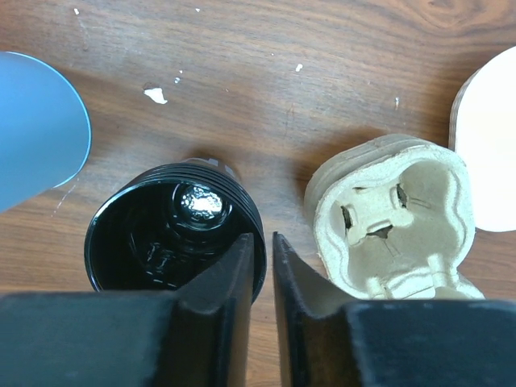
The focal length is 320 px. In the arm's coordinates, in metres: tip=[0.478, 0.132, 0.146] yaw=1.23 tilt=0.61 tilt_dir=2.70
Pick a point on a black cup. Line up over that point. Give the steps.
Black cup: at (164, 229)
Where the gripper would land: (252, 180)
Gap right in the picture ≈ -0.059 m
Gap up in the picture ≈ -0.016 m
Picture right, in the arm's axes = (cos(yaw), sin(yaw)) = (cos(1.23), sin(1.23)) = (0.334, 0.942)
Picture up, in the arm's axes = (-sin(yaw), cos(yaw)) = (-0.942, 0.334)
Move = gap right × picture right + gap up × picture up = -0.059 × (0.334, 0.942) + (-0.016) × (-0.942, 0.334) = (-0.005, -0.061) m
New position = tip + move = (0.478, 0.132) + (-0.005, -0.061) = (0.473, 0.071) m
Distance to move = √((-0.005)² + (-0.061)²) = 0.061 m
Lined up before the move (within 0.02 m)? 0.061 ≥ 0.02, so no
